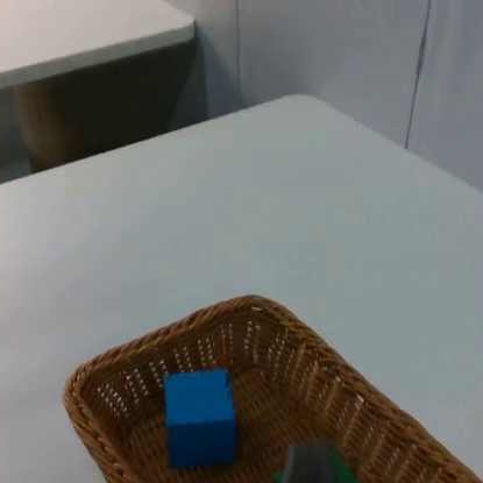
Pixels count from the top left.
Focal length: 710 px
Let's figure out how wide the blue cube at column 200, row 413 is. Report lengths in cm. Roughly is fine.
5

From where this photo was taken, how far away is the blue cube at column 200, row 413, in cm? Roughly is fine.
51

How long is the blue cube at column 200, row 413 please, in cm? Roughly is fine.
7

